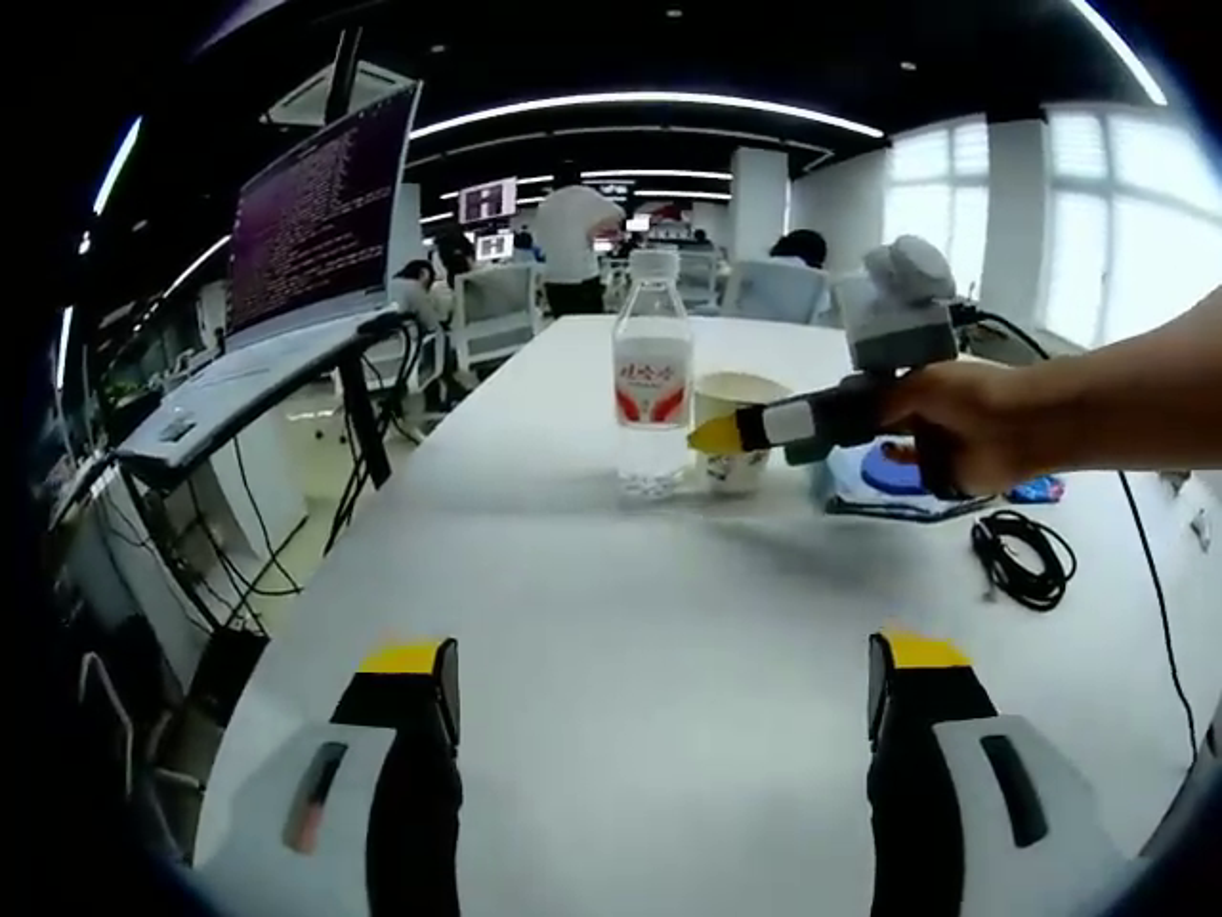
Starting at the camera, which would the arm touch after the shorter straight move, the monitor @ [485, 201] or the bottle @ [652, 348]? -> The bottle.
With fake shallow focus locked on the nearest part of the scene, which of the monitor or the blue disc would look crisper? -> The blue disc.
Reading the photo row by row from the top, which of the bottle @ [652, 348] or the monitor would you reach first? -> The monitor.
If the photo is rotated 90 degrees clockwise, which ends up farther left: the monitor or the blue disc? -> The blue disc.
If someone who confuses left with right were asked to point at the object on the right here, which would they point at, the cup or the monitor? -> The monitor.
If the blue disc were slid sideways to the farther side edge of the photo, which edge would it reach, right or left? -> Left.
